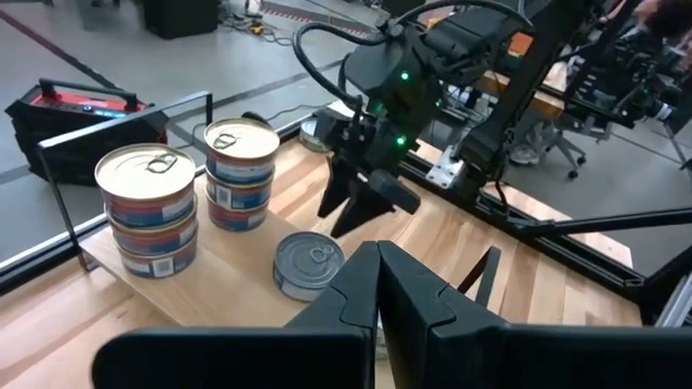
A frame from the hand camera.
depth to the surface at x=354, y=216:
0.405 meters
depth reading for the surface at x=258, y=214:
0.470 meters
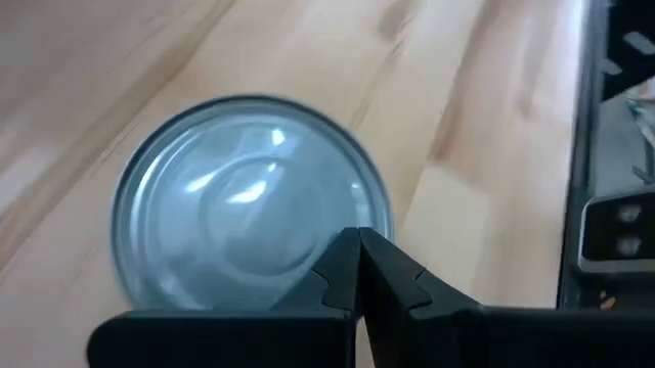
depth to the surface at x=220, y=238:
0.114 meters
depth reading for the surface at x=66, y=135:
0.113 meters
